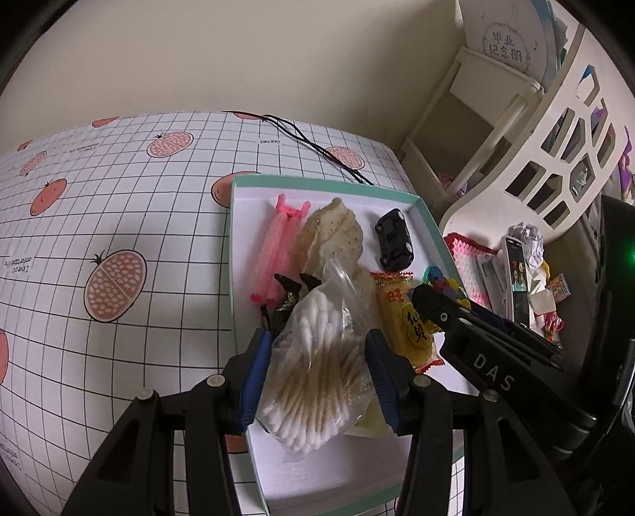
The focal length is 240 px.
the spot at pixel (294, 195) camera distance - 249 millimetres
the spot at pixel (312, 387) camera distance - 106 millimetres
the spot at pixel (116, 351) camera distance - 132 millimetres
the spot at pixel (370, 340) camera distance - 110 millimetres
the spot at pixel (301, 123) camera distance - 368 millimetres
